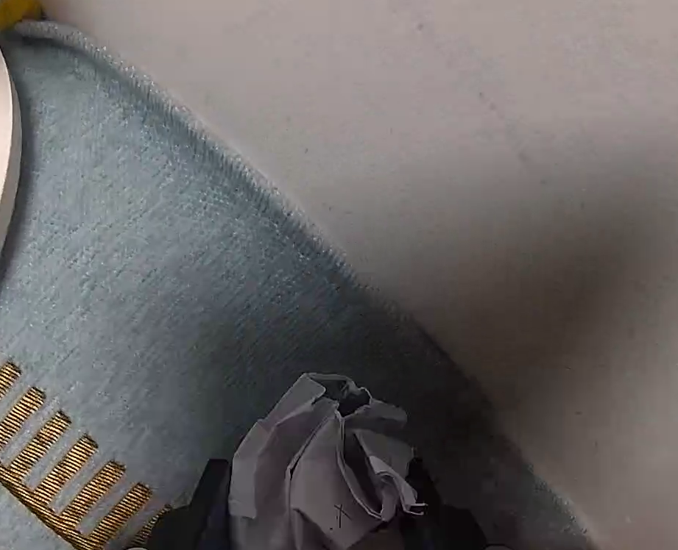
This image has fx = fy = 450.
Question: how far is the mat near (158,305) from the spot at pixel (650,506) in real life
(in cm)
Answer: ~18 cm

Question: Give me the range from the camera to the mat near (158,305). (in cm)
Answer: ~12 cm

Question: For this photo, is the spot at pixel (29,126) or the wall near (453,92) closer to the camera?
Answer: The wall near (453,92)

Question: Which is further into the scene, the spot at pixel (509,109) or the spot at pixel (650,506)?
Answer: The spot at pixel (650,506)

